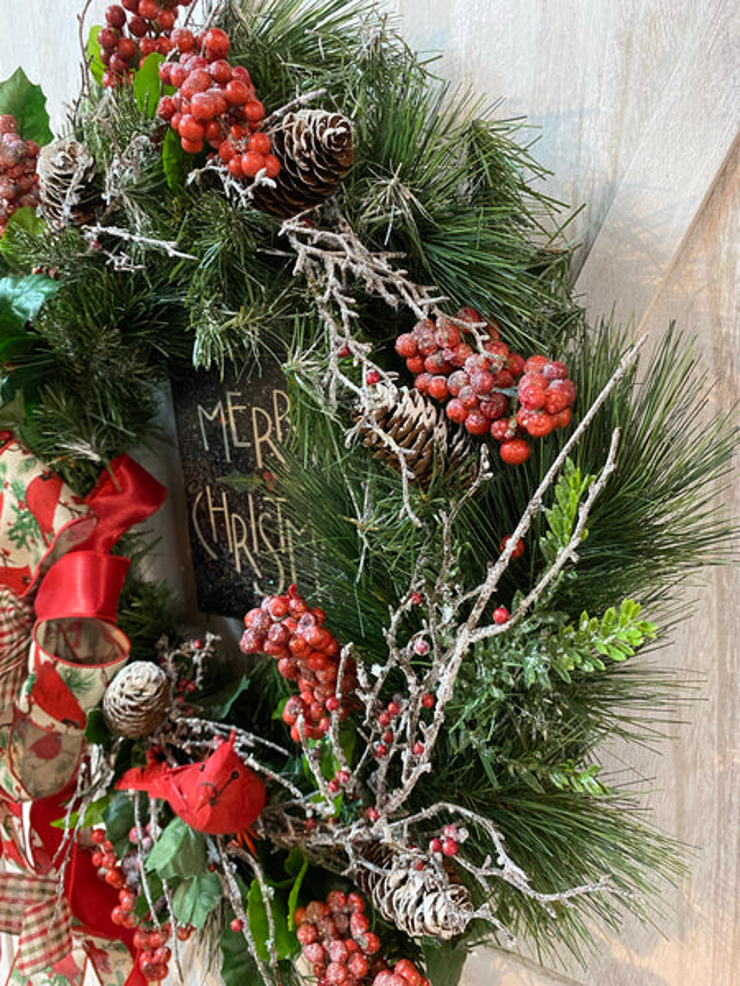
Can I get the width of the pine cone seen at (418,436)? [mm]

42 millimetres

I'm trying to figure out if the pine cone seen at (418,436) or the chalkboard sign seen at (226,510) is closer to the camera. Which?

The pine cone

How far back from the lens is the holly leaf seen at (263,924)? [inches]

32.0 inches

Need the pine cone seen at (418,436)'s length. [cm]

6.9 centimetres

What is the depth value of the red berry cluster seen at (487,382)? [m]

0.713 metres

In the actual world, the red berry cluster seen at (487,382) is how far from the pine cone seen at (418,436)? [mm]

51 millimetres

